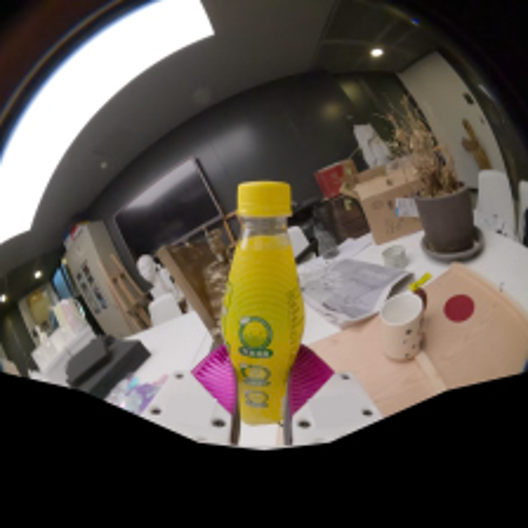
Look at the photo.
### The yellow plastic bottle — how wide is it in reality?
[a] 36.2 centimeters
[b] 17.6 centimeters
[c] 4.2 centimeters
[d] 8.6 centimeters
c

### Can you estimate how far the yellow plastic bottle at (262, 307) is from the white table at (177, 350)?
[a] 42.2 centimeters
[b] 88.0 centimeters
[c] 20.3 centimeters
[d] 9.7 centimeters
b

### Which one is closer to the lens, the paper cup or the pinkish mat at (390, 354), in this image?
[a] the paper cup
[b] the pinkish mat
a

### Where along the depth axis is the yellow plastic bottle, counting from the camera?
[a] 14.7 centimeters
[b] 9.7 centimeters
b

